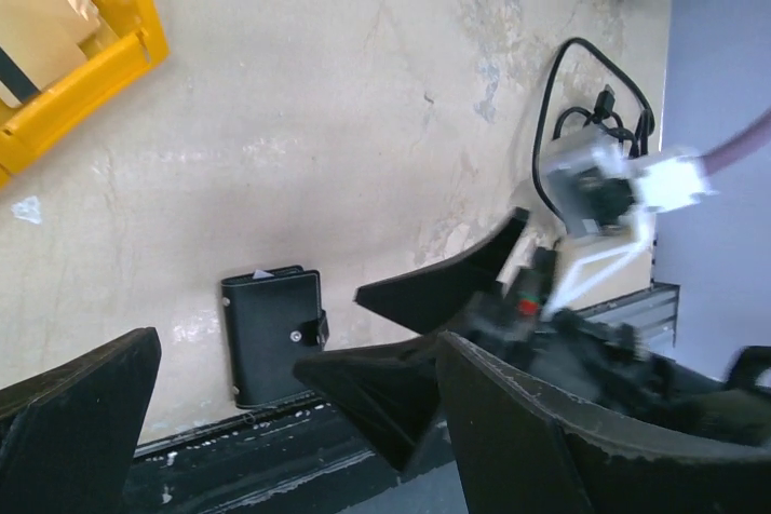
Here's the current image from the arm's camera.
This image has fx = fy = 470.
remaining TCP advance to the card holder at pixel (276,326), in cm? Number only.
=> 12.9
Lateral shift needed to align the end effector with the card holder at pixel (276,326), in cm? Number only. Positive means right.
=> -2.6
